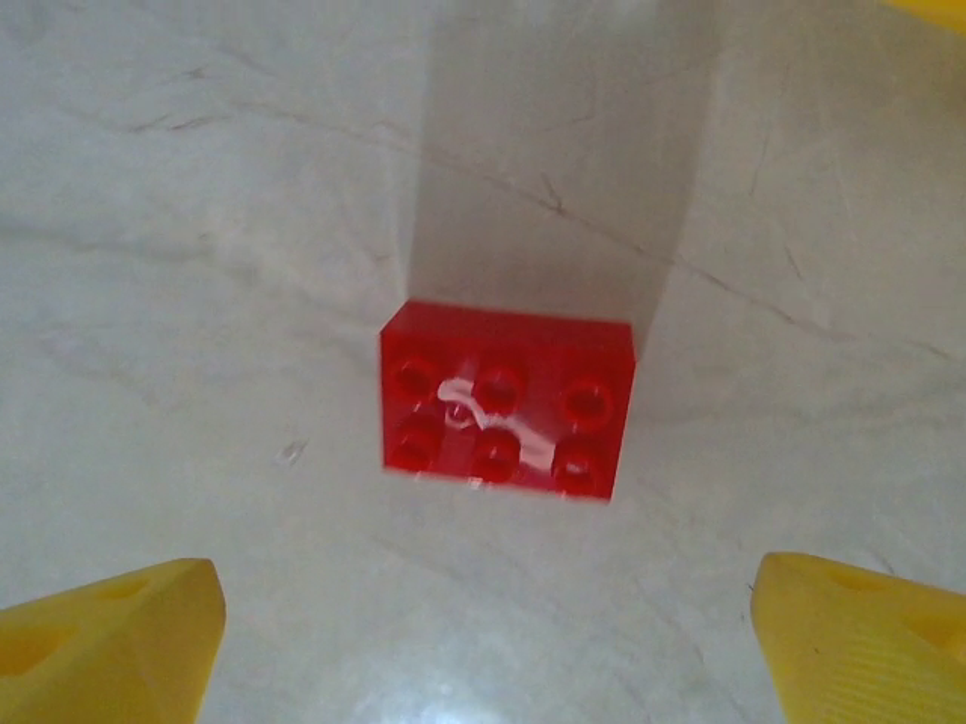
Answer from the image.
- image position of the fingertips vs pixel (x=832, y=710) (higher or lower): higher
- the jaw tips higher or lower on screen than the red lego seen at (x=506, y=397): lower
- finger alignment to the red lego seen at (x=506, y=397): right 4 mm, then up 19 mm
